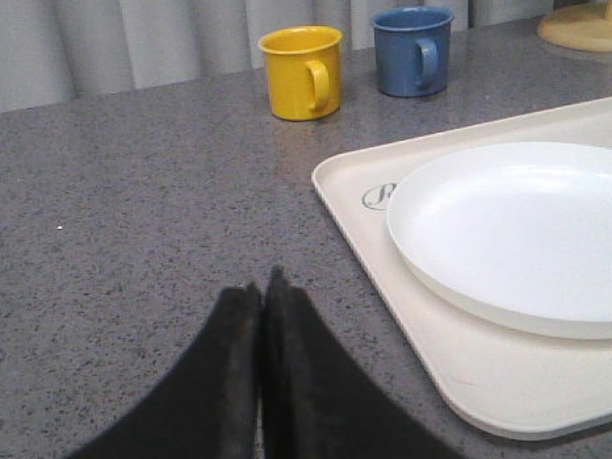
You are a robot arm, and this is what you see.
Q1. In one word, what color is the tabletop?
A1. Gray

Q2. The surface at <0, 364>: more than 51 cm from the lens or not?
A2. no

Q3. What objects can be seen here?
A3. Plate, tray, yellow mug, blue mug

Q4. Need depth of the tray at <528, 389> from the camera.
A4. 30.3 cm

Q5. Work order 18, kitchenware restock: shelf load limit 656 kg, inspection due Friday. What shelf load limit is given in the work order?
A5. The shelf load limit is 656 kg.

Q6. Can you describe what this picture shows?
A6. A white plate sits on an off-white tray on a speckled dark surface, with a yellow mug and a blue mug behind it and a dark, blurry shape in the foreground.

